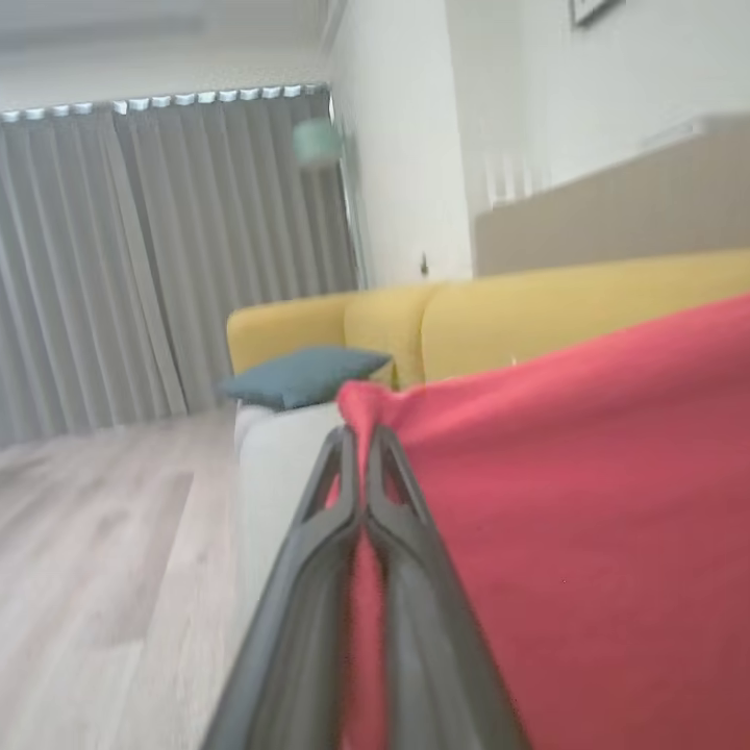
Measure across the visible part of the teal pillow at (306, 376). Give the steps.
Actual size ~ 60.2 cm
Edges: (225, 394), (390, 359)
Size in pixels = sqrt((390 - 225)**2 + (394 - 359)**2) = 169 px
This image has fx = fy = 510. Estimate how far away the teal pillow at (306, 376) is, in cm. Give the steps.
Distance from the camera = focal length * actual size / size in pixels = 510 * 60.2 / 169 = 181.7 cm
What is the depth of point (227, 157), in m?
3.48
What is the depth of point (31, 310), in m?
3.35
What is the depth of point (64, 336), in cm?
341.6
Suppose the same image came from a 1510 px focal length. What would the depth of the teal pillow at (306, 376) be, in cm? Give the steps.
Distance from the camera = focal length * actual size / size in pixels = 1510 * 60.2 / 169 = 537.9 cm
